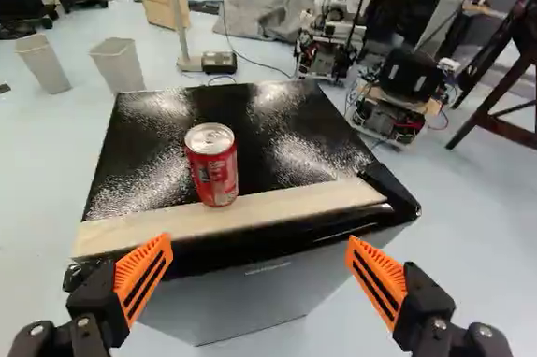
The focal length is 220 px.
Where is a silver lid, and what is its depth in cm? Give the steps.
Pixel: (210, 138)
Edge pixels: (185, 138), (234, 138)
Apparent span = 234 - 185 = 49 px
True span ≈ 5.5 cm
Distance from the camera = focal length · true span / apparent span = 220 · 5.5 / 49 = 24.7 cm
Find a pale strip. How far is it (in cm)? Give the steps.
Pixel: (103, 236)
Edge pixels: (77, 240), (373, 188)
Apparent span = √((373 - 77)² + (240 - 188)²) = 301 px
True span ≈ 42.3 cm
Distance from the camera = focal length · true span / apparent span = 220 · 42.3 / 301 = 30.9 cm
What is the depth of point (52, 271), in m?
1.005
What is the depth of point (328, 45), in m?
2.026
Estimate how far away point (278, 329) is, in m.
0.914
